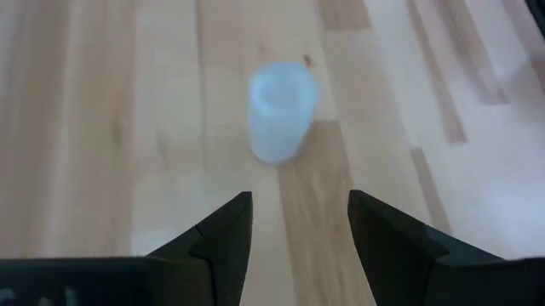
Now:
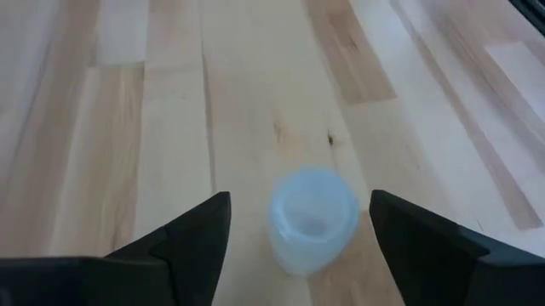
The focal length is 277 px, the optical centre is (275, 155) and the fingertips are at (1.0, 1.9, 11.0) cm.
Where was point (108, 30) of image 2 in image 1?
out of view
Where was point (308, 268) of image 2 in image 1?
[279, 159]
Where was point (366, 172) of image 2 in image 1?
[335, 90]
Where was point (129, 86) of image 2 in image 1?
out of view
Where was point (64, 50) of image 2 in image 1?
out of view
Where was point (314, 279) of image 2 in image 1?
[283, 168]
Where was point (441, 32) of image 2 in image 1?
out of view
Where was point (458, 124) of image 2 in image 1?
[420, 57]
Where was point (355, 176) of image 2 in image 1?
[325, 92]
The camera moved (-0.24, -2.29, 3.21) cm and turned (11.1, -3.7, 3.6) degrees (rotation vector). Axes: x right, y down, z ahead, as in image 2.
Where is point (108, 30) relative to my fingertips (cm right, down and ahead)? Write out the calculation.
Match in image 1: out of view, so can't triangulate
Estimated depth: about 25.8 cm
Right of the camera: about -15.7 cm
Down from the camera: about -11.9 cm
Offset = (right, down, depth) - fingertips = (-15.7, -11.9, 25.8) - (1.0, 1.9, 11.0) = (-16.7, -13.8, 14.8) cm
Is that point where the fingertips would close? no
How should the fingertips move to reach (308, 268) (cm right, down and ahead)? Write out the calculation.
Match in image 1: (279, 159)
Lens distortion: small
Without the rotation = (279, 159) rotated by (-11.1, 3.7, -3.6) degrees = (299, 213)
Shift in y = 213 - 268 = -55 px
Pixels from centre = 213 - 155 = 58 px
Depth = (focal length * move down - pixels from centre * move ahead) / shift = (277 * (-2.29) - 58 * 3.21) / (-55) = (-634.33 - 186.18) / (-55) = -820.51 / (-55) = 14.9 cm
Right of the camera = (x - centre x) * depth / focal length = (308 - 275) * 14.9 / 277 = 1.8 cm
Down from the camera = (y - centre y) * depth / focal length = (268 - 155) * 14.9 / 277 = 6.1 cm
Offset = (right, down, depth) - fingertips = (1.8, 6.1, 14.9) - (1.0, 1.9, 11.0) = (0.8, 4.2, 3.9) cm
Is that point where the fingertips would close? no
